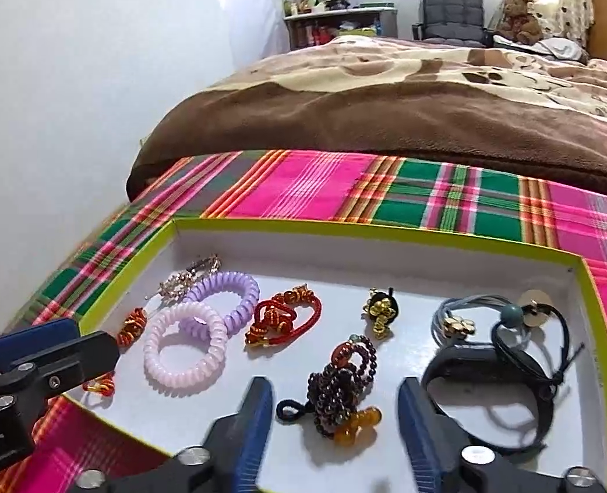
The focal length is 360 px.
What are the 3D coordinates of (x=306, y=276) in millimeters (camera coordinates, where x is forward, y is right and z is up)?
(227, 2, -19)

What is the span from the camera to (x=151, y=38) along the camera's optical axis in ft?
4.594

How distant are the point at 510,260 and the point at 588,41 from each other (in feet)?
9.257

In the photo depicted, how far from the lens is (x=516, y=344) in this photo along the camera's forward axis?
15.7 centimetres

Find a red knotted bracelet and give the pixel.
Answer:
(282,318)

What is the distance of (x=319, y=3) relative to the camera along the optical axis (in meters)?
2.295

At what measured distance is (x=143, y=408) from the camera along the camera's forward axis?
167 millimetres

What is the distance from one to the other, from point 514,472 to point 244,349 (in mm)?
154

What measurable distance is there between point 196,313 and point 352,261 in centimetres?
9.9

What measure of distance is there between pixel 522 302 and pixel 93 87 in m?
1.610

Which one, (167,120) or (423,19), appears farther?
(423,19)

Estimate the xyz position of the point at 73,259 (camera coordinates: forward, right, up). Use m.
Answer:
(0.311, -0.235, -0.005)

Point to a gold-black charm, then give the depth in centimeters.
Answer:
(380,310), 17.6 centimeters

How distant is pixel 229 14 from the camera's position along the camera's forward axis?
1.817 meters

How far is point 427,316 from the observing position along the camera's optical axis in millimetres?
185

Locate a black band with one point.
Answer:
(486, 390)

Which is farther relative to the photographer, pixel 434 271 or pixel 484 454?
pixel 434 271

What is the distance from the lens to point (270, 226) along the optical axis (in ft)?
0.769

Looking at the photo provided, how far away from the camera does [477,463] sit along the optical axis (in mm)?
63

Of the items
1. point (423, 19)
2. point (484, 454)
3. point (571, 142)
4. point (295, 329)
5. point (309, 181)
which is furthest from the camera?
point (423, 19)
